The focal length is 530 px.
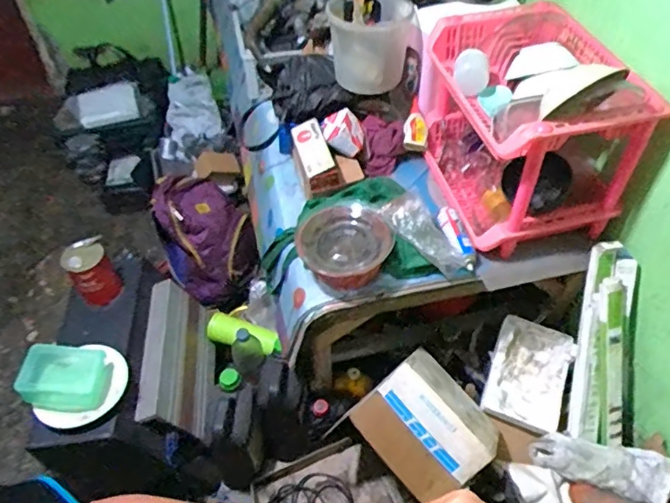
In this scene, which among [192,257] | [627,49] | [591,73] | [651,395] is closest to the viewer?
[591,73]

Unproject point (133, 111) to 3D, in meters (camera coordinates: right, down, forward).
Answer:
(-0.866, -0.603, 2.287)

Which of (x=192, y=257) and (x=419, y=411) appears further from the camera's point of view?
(x=192, y=257)

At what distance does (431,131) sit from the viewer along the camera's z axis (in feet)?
4.542

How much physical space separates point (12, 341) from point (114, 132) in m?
0.941

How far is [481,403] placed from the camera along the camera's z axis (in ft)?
4.175

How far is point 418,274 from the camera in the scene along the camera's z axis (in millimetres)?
1146

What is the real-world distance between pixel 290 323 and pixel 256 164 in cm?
52.8

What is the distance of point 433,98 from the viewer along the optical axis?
135.4 centimetres

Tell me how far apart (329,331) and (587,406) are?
622mm

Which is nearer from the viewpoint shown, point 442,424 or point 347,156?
point 442,424

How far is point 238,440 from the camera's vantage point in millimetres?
1382

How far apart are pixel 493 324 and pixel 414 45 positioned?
754mm

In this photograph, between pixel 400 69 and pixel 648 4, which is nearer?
pixel 648 4

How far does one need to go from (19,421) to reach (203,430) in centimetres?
70.2

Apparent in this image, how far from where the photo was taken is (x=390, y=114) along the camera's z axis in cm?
140.9

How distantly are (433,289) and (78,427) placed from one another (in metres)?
0.819

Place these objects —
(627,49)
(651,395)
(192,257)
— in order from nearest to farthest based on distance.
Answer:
(627,49) < (651,395) < (192,257)

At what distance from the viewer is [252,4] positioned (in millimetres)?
1738

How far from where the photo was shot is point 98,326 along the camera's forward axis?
4.863ft

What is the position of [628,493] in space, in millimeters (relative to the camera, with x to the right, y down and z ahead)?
(633, 522, 1130)

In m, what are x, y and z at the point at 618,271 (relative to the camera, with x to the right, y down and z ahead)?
(0.613, 0.043, 1.124)

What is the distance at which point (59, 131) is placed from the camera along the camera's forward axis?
7.635 ft
